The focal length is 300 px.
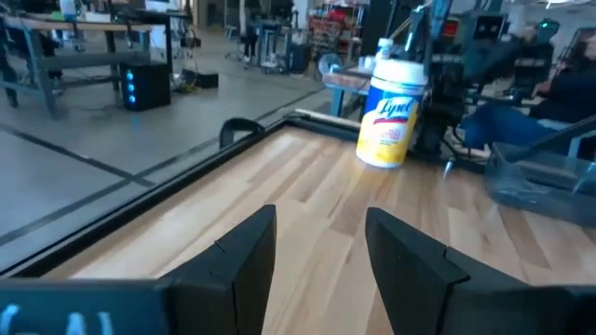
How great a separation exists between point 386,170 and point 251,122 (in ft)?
1.051

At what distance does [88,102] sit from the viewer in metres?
3.405

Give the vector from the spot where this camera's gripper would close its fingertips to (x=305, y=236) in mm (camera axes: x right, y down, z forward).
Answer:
(-2, 72, 305)

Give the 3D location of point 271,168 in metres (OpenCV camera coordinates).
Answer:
(-0.055, -0.003, 0.578)

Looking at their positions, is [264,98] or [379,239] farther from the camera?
[264,98]

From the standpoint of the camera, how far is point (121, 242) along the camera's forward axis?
36.6 cm

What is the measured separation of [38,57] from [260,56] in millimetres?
3168

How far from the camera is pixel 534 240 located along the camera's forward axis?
47.1 cm

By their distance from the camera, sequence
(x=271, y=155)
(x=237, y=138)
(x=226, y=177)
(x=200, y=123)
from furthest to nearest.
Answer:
(x=200, y=123), (x=237, y=138), (x=271, y=155), (x=226, y=177)

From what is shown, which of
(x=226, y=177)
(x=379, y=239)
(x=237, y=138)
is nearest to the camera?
(x=379, y=239)

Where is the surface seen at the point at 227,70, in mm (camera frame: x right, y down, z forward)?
(-1288, -1788, 5354)

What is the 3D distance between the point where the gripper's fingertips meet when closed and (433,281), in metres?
0.048

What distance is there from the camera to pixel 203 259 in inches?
2.57

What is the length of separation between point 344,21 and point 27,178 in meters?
4.418

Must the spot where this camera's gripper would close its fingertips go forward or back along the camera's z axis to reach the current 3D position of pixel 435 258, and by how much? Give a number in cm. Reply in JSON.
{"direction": "back", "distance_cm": 4.1}

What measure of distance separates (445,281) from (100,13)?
417.6cm

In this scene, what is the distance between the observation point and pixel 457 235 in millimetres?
459

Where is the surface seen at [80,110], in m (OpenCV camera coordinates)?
(-2.338, -0.644, 3.180)

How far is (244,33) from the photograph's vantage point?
5195 mm

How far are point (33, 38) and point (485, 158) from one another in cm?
368.7

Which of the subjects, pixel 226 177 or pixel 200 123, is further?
pixel 200 123

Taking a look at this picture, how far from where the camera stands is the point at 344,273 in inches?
14.37

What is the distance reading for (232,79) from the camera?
5055 mm

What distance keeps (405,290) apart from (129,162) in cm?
263.7

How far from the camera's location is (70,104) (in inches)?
129.22

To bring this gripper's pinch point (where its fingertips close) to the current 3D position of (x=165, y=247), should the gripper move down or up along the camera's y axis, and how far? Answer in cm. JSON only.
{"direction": "down", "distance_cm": 7.5}

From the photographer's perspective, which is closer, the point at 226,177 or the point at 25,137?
the point at 226,177
